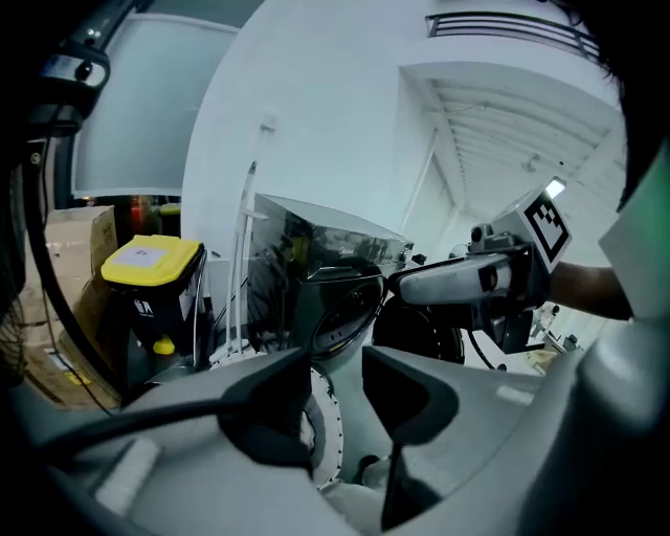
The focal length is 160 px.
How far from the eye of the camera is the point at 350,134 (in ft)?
3.16

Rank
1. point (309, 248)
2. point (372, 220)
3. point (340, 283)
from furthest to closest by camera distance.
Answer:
1. point (372, 220)
2. point (340, 283)
3. point (309, 248)

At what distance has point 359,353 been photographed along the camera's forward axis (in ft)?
3.49

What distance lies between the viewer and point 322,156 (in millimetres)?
943

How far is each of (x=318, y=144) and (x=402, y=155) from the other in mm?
1091

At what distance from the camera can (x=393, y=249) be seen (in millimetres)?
551

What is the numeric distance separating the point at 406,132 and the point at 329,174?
113.7 centimetres

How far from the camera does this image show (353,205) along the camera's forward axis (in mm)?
1375

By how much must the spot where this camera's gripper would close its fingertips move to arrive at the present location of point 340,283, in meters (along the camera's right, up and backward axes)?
(-0.001, 0.016, -0.333)

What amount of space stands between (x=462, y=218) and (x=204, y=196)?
6273 millimetres

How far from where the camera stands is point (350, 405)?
0.72 metres

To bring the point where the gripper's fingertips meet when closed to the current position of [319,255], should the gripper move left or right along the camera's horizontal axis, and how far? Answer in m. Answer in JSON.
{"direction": "left", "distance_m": 0.050}

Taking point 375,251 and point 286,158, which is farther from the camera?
point 286,158

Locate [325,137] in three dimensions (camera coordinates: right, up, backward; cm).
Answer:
(-8.9, 88.9, -87.1)

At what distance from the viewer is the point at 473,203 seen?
3.84 m

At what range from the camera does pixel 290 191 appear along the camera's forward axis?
37.05 inches

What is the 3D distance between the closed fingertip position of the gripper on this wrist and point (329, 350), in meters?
0.67

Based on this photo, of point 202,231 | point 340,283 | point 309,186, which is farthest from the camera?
point 309,186

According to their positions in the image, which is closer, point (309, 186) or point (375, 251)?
point (375, 251)

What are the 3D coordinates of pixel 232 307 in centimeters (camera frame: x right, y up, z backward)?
(-63.2, -22.3, -83.0)

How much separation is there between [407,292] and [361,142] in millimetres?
1405

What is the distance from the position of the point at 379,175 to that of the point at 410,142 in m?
0.68

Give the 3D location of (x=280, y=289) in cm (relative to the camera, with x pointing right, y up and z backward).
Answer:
(-17.1, -5.7, -44.4)

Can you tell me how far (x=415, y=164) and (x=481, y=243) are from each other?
218.4cm

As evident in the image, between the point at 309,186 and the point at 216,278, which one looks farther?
the point at 309,186

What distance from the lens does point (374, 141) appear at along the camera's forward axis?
44.31 inches

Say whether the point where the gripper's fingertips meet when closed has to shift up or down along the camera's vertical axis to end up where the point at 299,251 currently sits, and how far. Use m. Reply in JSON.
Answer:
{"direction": "up", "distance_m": 0.095}
